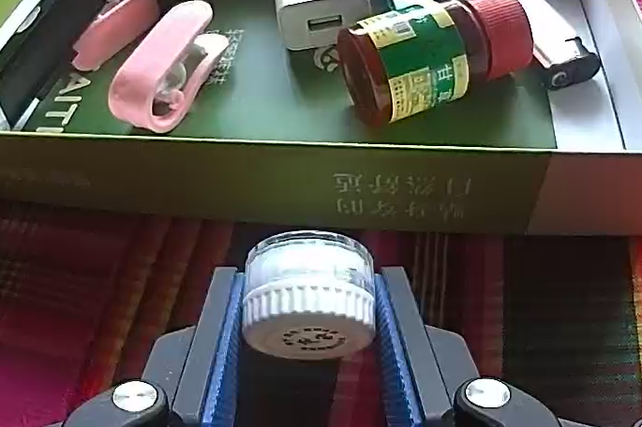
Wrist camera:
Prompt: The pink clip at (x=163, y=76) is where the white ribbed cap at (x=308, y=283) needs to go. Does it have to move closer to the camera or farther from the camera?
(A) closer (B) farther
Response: B

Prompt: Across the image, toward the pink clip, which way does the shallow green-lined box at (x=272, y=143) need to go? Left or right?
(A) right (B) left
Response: B

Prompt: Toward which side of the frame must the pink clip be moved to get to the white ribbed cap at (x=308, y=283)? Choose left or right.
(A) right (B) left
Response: A

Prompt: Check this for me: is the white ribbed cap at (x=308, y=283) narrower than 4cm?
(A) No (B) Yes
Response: B

